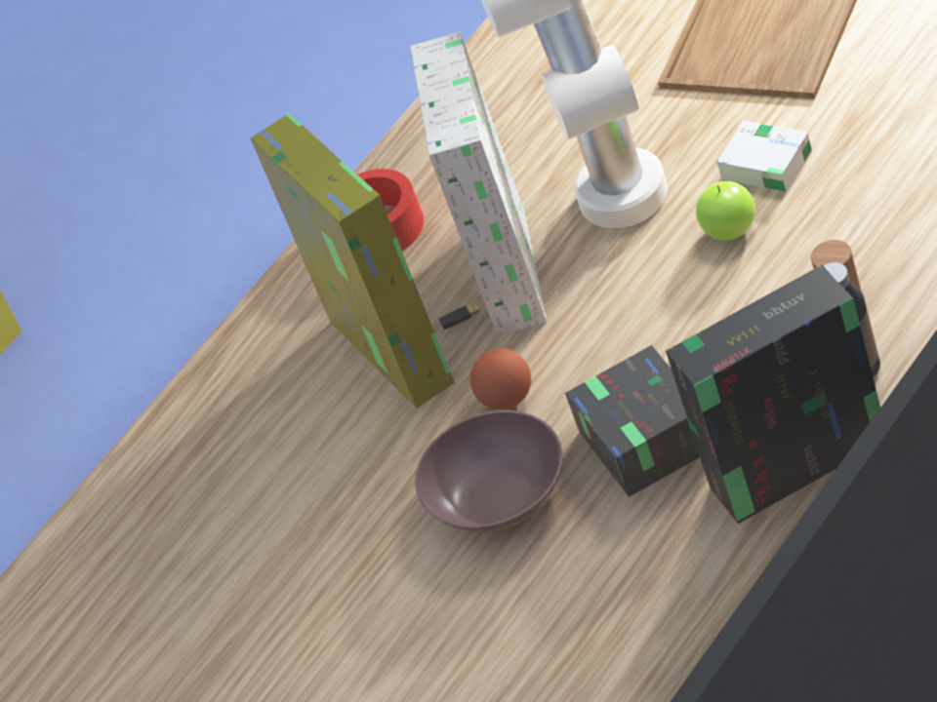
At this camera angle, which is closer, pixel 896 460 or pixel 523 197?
pixel 896 460

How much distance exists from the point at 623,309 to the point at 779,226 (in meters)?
0.199

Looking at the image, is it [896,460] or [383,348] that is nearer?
[896,460]

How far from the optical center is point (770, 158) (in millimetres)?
3413

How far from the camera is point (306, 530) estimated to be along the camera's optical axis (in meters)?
3.255

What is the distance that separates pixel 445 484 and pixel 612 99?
465 mm

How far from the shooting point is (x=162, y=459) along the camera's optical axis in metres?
3.387

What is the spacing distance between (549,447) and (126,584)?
48.2cm

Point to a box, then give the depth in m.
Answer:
(634, 420), 3.149 m

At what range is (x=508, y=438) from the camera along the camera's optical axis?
127.54 inches

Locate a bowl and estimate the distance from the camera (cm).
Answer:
(489,471), 323.7 cm

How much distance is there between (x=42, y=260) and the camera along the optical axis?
479.5 cm

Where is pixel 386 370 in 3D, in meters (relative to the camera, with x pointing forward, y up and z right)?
(3.355, -0.021, -0.091)

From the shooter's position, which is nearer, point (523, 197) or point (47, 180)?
point (523, 197)

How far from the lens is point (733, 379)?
116.97 inches

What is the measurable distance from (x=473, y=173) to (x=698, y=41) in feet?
1.729

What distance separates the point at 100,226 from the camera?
15.795 feet

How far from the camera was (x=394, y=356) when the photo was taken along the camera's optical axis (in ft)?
10.744

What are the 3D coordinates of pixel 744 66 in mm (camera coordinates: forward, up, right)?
(3570, 334, 324)
